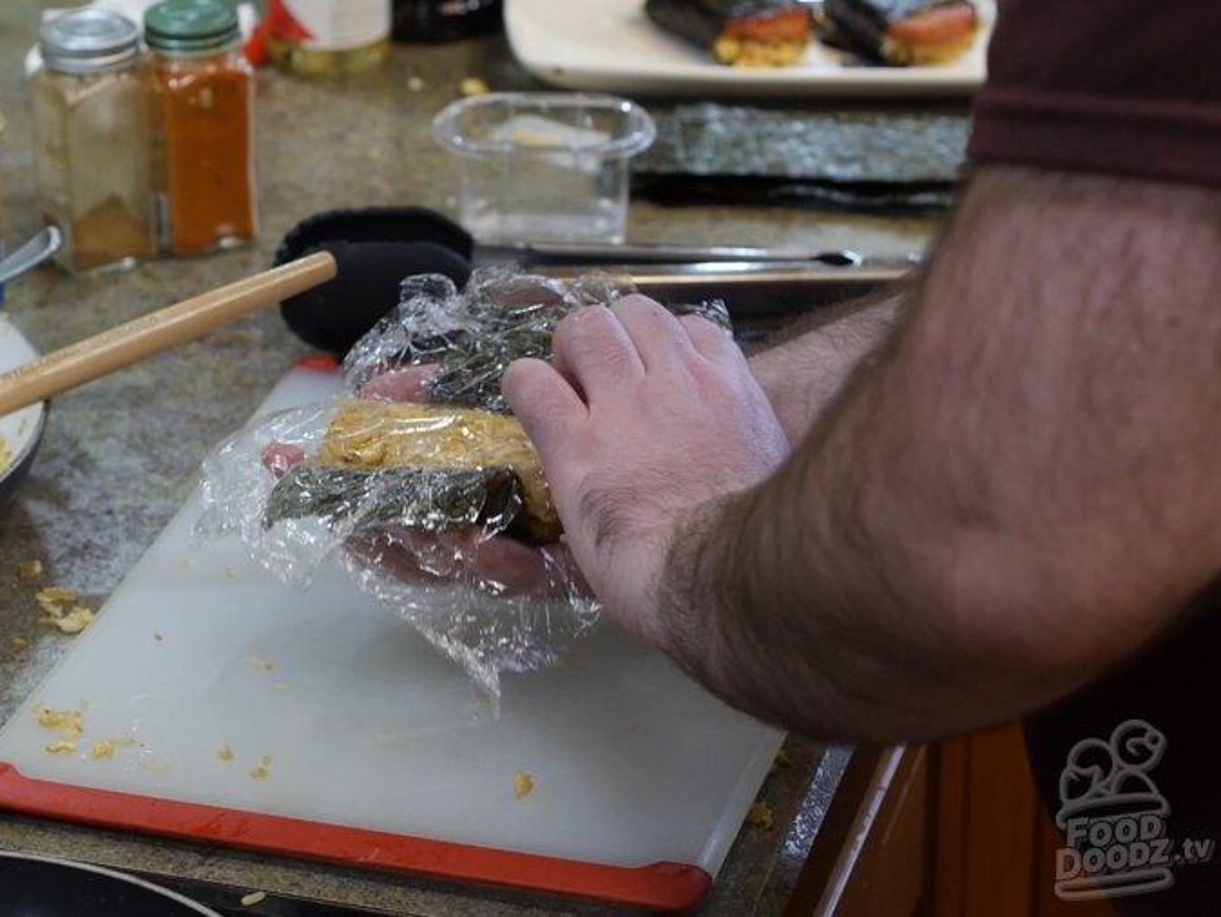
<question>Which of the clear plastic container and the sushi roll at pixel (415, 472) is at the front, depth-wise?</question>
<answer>The sushi roll.</answer>
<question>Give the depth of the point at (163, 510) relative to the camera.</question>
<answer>1.28 metres.</answer>
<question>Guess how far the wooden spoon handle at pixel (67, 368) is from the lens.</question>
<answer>1.22 metres.</answer>
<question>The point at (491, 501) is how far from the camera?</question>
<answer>1.13 metres.</answer>
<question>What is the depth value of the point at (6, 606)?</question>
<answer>1.22 metres.</answer>
